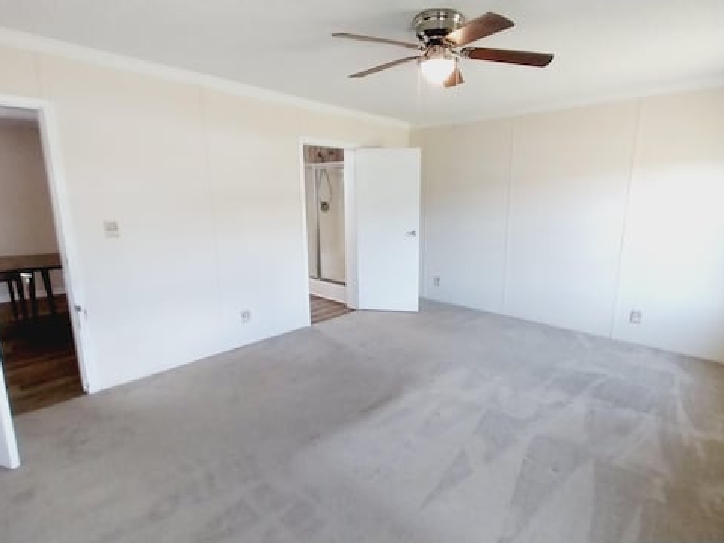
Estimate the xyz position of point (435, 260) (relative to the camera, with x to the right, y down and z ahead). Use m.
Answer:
(1.03, -0.16, 5.38)

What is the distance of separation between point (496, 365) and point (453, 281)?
1988 mm

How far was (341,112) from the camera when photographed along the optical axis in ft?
14.7

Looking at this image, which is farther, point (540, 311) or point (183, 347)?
point (540, 311)

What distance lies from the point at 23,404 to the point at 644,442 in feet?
13.4

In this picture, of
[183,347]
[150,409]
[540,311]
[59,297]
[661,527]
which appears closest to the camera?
[661,527]

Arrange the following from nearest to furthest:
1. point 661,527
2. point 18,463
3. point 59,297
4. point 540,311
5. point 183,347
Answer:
point 661,527 < point 18,463 < point 183,347 < point 540,311 < point 59,297

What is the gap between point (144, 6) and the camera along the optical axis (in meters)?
2.17

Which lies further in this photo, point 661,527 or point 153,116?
point 153,116

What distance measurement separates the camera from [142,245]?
129 inches

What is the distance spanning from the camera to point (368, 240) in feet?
16.1

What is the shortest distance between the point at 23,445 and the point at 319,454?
1715 millimetres

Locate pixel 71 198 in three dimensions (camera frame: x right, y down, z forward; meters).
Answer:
(-1.95, -0.50, 2.94)

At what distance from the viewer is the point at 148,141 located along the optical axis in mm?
3220

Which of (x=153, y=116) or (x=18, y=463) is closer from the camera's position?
(x=18, y=463)

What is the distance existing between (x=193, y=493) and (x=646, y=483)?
7.42ft

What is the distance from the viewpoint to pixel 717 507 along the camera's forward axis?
1.69 meters

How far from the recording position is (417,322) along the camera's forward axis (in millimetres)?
4545

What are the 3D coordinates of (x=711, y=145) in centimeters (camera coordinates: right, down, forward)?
(291, -105, 300)

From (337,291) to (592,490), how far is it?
4.04 metres

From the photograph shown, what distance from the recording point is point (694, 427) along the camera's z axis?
7.52ft

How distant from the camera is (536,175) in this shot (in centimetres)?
415

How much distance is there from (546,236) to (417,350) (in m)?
1.93
